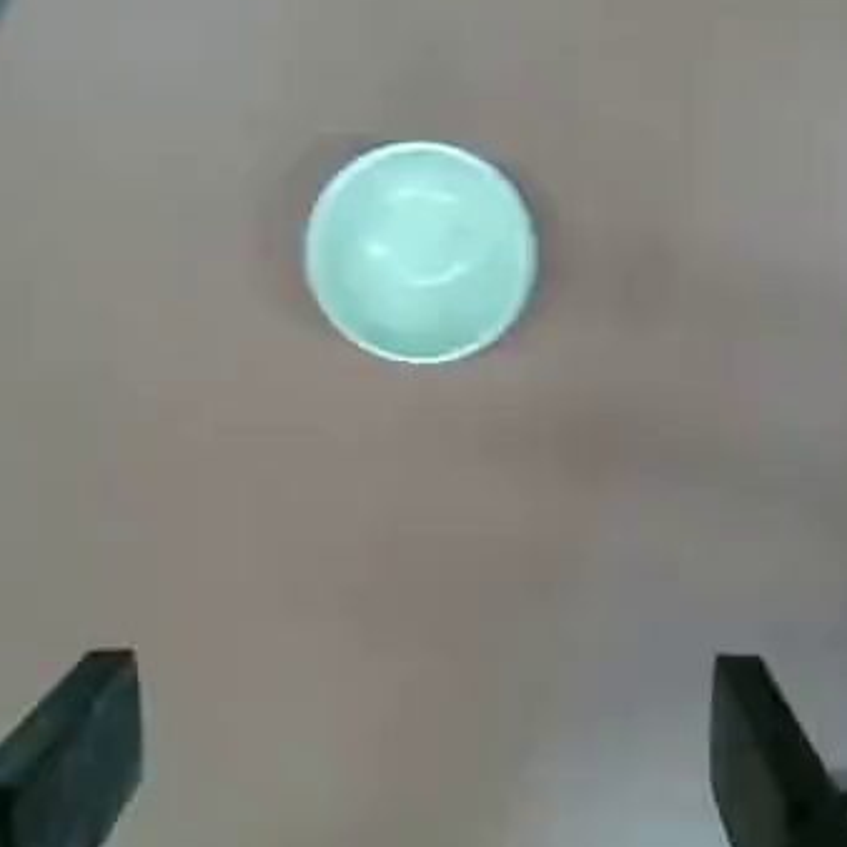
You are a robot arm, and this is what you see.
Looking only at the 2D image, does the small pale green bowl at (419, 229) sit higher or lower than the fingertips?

The small pale green bowl at (419, 229) is higher in the 2D image.

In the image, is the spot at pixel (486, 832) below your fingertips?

Yes.

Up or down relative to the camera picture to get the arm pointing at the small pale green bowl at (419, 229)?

Should be up.

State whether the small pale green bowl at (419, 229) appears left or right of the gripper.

I'd say left.

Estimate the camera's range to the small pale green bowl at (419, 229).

Looks like 57.0 centimeters.

